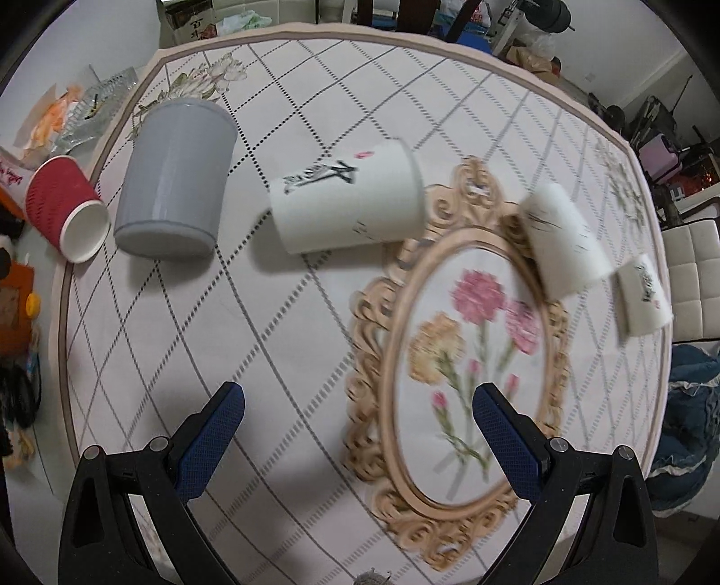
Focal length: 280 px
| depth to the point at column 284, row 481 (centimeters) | 18 |
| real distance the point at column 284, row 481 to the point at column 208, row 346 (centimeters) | 12 |
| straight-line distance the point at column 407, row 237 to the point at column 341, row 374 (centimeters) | 10 |
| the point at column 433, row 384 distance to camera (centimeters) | 20 |
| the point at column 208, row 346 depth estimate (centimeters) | 19 |
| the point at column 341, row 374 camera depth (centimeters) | 19 |
